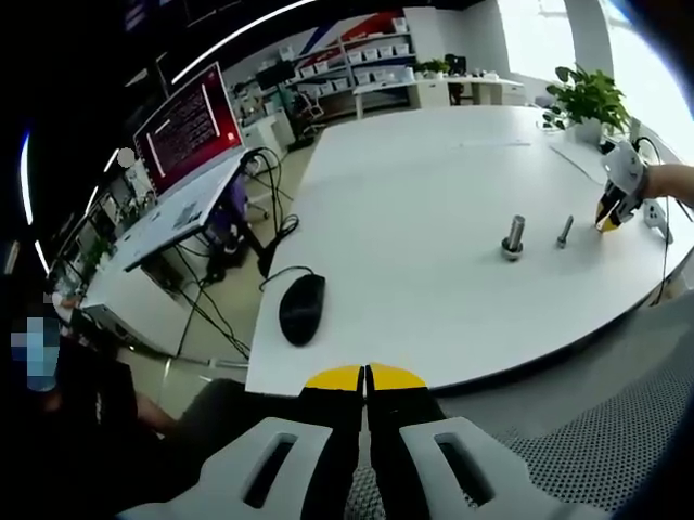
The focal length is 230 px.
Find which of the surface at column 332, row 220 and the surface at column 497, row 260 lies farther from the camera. The surface at column 332, row 220.
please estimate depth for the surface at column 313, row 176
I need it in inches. 25.5 inches.
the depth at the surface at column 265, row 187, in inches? 106.5 inches.
